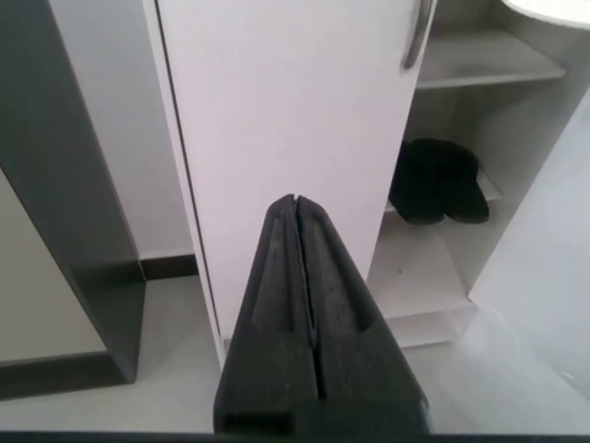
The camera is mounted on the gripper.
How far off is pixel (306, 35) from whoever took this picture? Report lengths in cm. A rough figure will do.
38

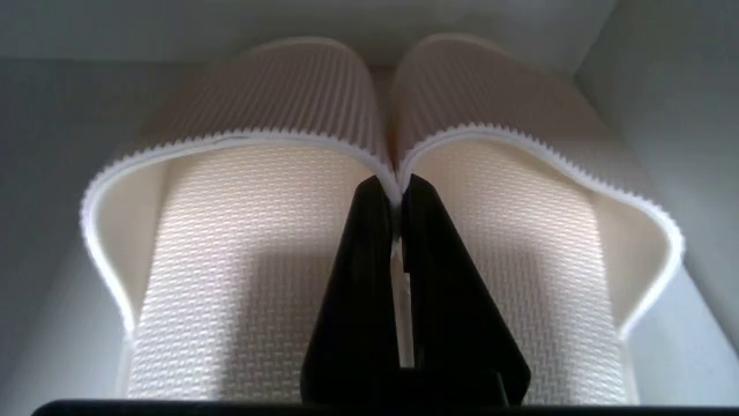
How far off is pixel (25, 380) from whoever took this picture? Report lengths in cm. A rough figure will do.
17

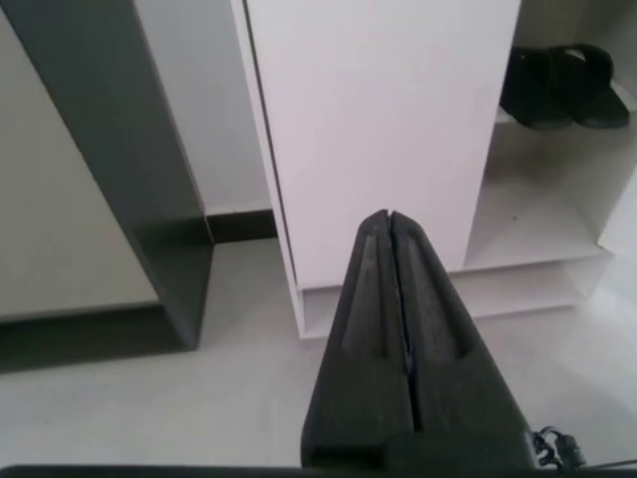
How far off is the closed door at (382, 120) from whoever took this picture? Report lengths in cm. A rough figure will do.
48

